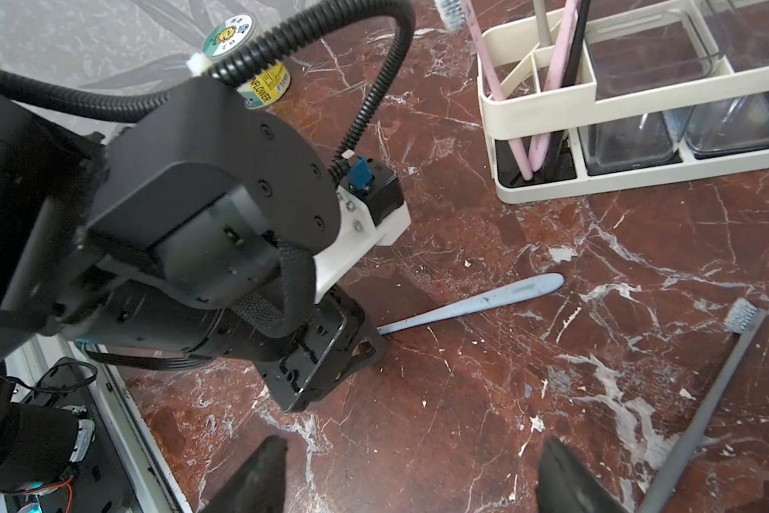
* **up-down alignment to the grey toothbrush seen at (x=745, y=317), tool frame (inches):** 3 down
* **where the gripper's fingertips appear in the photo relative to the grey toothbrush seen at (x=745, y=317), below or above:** below
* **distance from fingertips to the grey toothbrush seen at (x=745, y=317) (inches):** 11
